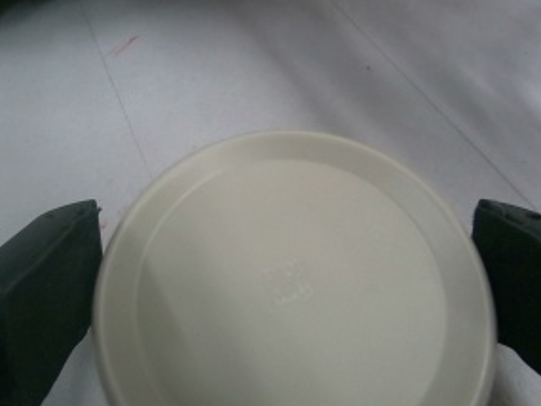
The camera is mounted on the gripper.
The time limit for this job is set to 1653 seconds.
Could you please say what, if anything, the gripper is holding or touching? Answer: The dark gripper fingers are on either side of a round, cream-coloured object and appear to be holding it.
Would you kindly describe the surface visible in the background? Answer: A pale grey surface with thin lines
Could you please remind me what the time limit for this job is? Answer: 1653 seconds
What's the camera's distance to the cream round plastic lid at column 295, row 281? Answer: 7.8 cm.
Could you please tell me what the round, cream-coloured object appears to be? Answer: A plastic lid or shallow dish
